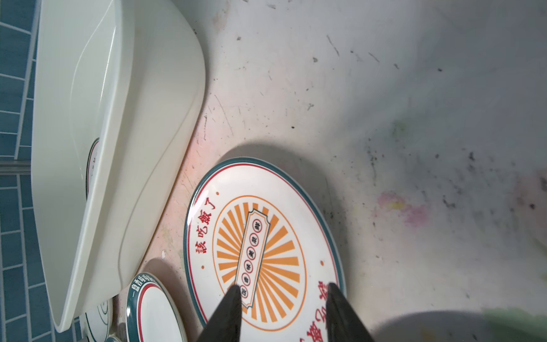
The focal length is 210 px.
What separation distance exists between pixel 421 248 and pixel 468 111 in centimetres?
7.3

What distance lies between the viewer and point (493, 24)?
0.332ft

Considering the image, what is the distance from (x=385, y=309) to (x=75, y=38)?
522 millimetres

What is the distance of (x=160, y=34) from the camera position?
0.572 ft

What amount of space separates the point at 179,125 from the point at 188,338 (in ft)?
0.810

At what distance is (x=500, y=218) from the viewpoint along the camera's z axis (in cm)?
10.0

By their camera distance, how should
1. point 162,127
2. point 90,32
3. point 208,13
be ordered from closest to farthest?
point 162,127
point 208,13
point 90,32

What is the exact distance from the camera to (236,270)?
20.5 centimetres

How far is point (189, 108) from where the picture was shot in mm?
216

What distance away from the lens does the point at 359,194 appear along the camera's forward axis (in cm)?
14.0

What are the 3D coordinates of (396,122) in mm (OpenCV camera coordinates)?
(75, -27, 127)

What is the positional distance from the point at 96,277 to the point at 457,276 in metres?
0.353

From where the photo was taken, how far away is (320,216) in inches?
5.34

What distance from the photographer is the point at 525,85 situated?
0.095 m

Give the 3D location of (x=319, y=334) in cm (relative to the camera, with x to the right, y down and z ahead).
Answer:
(3.3, 11.0, 15.1)

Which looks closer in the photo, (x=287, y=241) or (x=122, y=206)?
(x=287, y=241)

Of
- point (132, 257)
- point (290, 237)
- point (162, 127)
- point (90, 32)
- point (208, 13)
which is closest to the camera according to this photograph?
point (290, 237)

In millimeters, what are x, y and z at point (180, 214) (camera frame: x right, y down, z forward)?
(-118, 52, 272)

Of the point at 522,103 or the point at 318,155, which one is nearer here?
the point at 522,103

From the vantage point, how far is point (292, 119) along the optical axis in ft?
0.560

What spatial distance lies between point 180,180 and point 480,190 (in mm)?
277

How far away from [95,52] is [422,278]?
0.521 meters

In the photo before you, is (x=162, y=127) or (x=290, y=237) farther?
(x=162, y=127)
